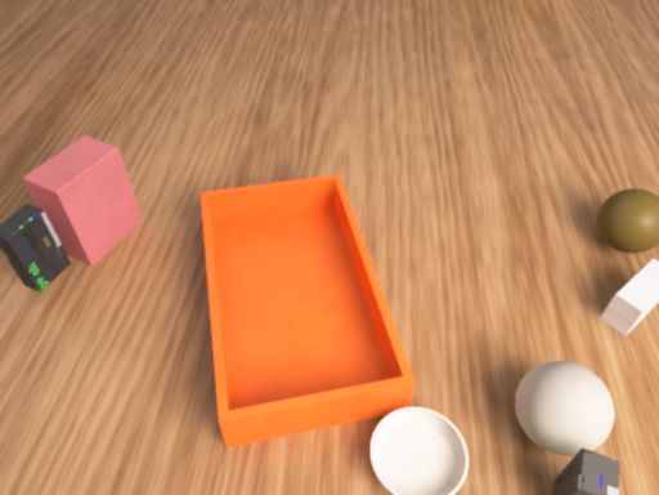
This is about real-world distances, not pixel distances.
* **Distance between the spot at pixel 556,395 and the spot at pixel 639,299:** 13.3 centimetres
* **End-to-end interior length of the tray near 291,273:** 20.6 centimetres
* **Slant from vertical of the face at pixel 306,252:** 90 degrees
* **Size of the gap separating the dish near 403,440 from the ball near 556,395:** 3.9 centimetres
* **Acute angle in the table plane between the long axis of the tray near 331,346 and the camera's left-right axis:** 78 degrees
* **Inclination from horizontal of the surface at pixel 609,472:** 0 degrees
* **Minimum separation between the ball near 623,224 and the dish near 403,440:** 23.1 centimetres
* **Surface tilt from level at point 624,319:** 90 degrees
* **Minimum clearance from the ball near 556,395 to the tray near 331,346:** 6.7 centimetres
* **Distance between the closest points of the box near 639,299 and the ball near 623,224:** 2.0 centimetres
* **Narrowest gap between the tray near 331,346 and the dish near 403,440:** 0.5 centimetres
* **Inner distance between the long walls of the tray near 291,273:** 11.4 centimetres
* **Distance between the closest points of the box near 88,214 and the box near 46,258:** 0.5 centimetres
